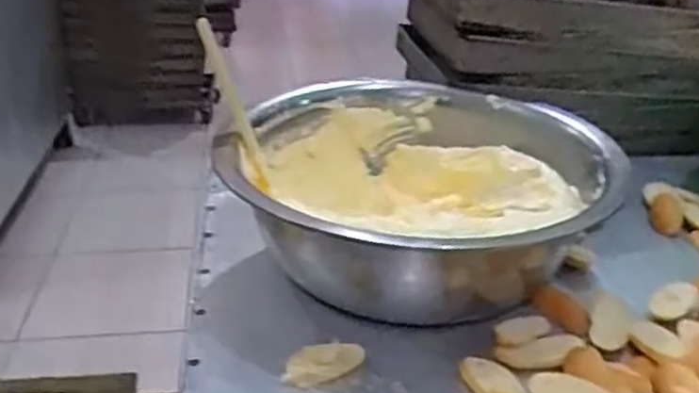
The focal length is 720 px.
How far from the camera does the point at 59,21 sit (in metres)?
2.682

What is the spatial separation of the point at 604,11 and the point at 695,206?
0.308 metres

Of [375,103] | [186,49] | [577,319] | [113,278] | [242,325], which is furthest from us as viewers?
[186,49]

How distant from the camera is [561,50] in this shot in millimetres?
1075

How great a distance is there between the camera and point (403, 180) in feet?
3.493

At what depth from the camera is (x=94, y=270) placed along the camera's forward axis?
1.988 metres

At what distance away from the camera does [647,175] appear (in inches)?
46.73

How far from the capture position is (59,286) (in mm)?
1944

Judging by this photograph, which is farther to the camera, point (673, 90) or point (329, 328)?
point (673, 90)

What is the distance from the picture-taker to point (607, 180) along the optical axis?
2.623ft

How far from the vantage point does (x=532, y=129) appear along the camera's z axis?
0.950 metres

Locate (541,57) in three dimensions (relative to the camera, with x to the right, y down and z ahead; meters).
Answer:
(0.287, -0.208, 1.084)

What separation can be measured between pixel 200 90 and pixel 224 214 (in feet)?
5.982

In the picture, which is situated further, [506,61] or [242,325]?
[506,61]

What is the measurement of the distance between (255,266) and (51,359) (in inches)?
42.03

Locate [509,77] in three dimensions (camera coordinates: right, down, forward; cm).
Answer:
(25.0, -18.6, 113.0)

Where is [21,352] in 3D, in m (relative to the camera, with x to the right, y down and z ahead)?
(-0.780, 0.371, 1.698)

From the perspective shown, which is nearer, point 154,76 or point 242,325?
point 242,325

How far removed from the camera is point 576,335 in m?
0.778

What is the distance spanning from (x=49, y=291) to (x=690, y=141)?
1.590m

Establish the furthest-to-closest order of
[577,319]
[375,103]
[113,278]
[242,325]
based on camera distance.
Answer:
[113,278] → [375,103] → [242,325] → [577,319]

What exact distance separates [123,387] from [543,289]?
71.3 centimetres

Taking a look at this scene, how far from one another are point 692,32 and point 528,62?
0.257 meters
